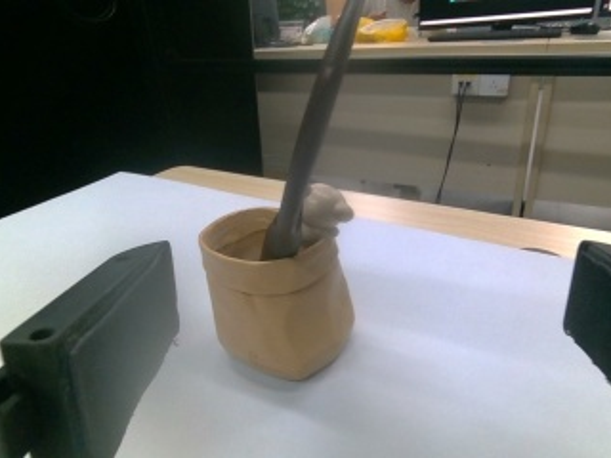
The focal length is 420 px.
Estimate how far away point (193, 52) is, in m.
1.355
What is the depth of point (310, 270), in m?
0.213
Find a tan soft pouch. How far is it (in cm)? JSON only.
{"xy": [279, 300], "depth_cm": 21.0}
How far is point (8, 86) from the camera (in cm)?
113.2
